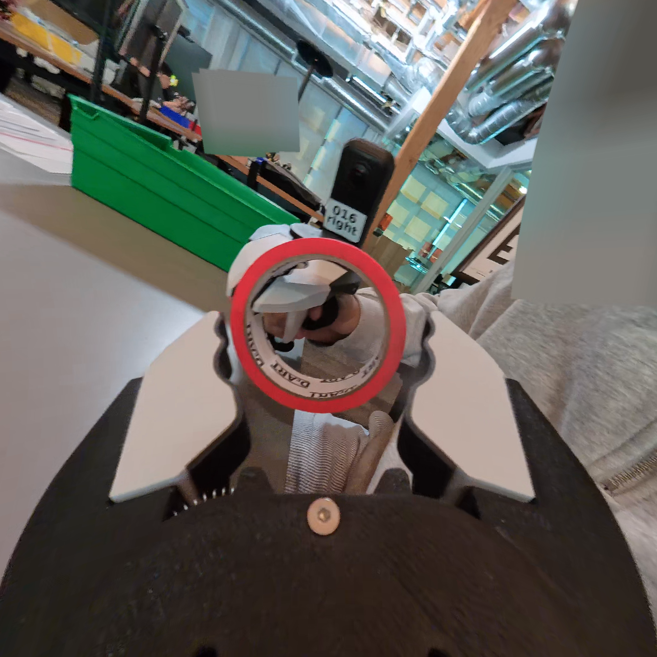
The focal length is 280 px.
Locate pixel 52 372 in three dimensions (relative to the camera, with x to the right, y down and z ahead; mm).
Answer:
(-156, 25, 156)

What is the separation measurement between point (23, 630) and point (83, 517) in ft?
0.049

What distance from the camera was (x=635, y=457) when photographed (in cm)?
15.4

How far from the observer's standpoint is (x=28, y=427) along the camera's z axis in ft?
0.425

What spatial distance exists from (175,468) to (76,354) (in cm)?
16.7

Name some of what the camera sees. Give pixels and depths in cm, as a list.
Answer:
- red tape roll [237, 330]: 15.1 cm
- green bin [160, 192]: 35.6 cm

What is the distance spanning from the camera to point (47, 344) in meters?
0.168

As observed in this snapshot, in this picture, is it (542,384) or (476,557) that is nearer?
(476,557)

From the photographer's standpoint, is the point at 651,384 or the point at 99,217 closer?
the point at 651,384

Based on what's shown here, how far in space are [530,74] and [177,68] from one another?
483.3cm

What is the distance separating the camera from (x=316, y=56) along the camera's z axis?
8.309 feet

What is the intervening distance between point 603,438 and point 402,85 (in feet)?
17.822

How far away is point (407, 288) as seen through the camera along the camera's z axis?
15.871 feet

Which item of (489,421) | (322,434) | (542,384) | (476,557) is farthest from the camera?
(322,434)

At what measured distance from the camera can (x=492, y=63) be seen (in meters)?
2.187

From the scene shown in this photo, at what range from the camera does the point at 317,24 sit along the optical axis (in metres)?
3.890

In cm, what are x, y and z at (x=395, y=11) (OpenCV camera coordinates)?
(78.2, -369.3, 320.7)

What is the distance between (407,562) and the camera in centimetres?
4.4
